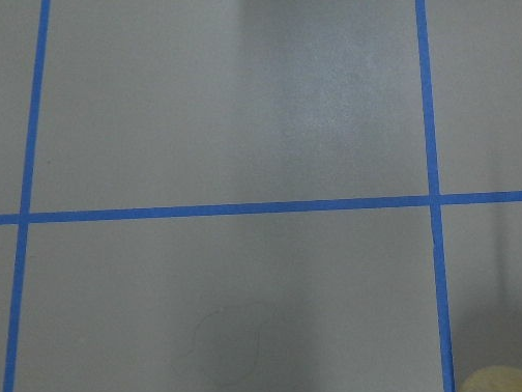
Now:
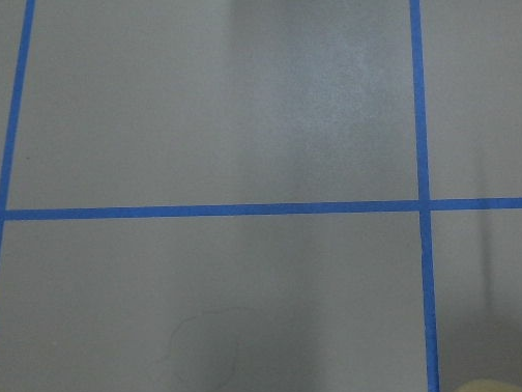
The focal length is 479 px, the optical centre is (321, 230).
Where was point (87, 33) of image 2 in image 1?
[102, 39]
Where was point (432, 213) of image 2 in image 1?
[442, 207]
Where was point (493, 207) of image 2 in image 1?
[501, 200]
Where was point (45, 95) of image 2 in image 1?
[62, 101]
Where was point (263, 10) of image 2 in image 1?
[273, 13]
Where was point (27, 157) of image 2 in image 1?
[47, 161]
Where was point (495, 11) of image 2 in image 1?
[499, 10]
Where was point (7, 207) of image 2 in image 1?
[30, 211]
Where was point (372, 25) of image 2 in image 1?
[379, 25]
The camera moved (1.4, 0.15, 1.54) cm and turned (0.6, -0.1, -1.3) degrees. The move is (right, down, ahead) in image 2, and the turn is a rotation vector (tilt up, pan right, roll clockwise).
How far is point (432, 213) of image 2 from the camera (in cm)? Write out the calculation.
Same point in image 1: (442, 207)
Lens distortion: small
With the camera's turn undone = (442, 207) rotated by (-0.6, 0.1, 1.3) degrees = (443, 215)
Shift in x = 443 - 432 = 11 px
Pixels from centre = 443 - 321 = 122 px
Depth = (focal length * move right - pixels from centre * move ahead) / shift = (479 * 1.4 - 122 * 1.54) / 11 = (670.6 - 187.88) / 11 = 482.72 / 11 = 43.9 cm
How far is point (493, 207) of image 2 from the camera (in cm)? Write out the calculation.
Same point in image 1: (501, 200)
Lens distortion: small
With the camera's turn undone = (501, 200) rotated by (-0.6, 0.1, 1.3) degrees = (502, 209)
Shift in x = 502 - 493 = 9 px, too small to triangulate
Estimated depth ~ 43.1 cm
